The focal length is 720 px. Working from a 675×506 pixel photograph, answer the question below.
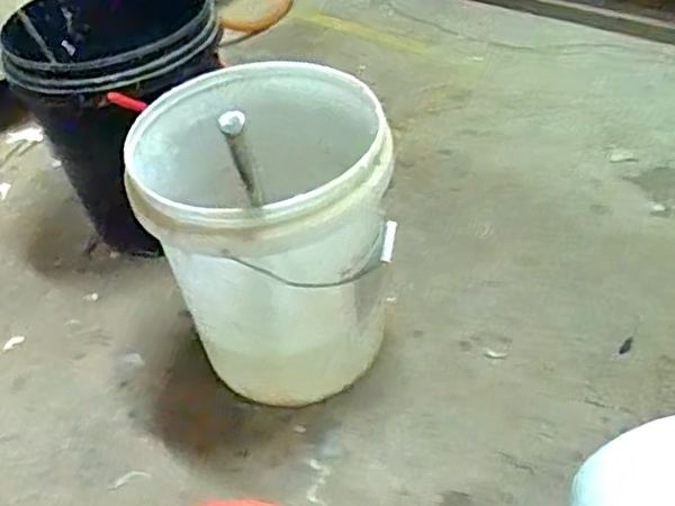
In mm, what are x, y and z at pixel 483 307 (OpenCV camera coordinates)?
(233, 87, 1143)

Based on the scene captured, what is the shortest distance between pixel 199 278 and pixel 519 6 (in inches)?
58.62

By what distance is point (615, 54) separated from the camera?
177.6 cm

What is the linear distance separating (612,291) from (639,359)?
0.14 m

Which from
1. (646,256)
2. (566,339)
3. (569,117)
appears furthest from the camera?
(569,117)

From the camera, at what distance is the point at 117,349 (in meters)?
1.14

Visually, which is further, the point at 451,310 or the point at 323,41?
the point at 323,41

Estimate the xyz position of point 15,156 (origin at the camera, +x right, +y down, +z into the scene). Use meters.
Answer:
(-0.707, -0.211, 1.570)

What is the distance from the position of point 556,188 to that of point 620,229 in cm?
17.4

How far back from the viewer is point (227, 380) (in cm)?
103.2

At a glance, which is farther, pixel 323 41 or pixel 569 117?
pixel 323 41

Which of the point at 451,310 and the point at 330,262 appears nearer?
the point at 330,262

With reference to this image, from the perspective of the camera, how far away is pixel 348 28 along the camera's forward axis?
193.1 cm

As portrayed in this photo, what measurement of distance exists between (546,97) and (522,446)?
96.0cm

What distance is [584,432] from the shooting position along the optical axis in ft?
3.15

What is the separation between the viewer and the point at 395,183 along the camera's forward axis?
56.76 inches

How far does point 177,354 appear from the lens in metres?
1.10

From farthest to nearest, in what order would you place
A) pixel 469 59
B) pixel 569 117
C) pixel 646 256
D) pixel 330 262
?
pixel 469 59, pixel 569 117, pixel 646 256, pixel 330 262

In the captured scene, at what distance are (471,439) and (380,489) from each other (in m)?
0.14

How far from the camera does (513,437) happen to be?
96.2cm

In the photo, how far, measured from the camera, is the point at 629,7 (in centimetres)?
210.8

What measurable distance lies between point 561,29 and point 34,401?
1544 millimetres

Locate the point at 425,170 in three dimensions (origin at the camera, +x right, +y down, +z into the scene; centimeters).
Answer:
(17.9, -16.8, 145.4)
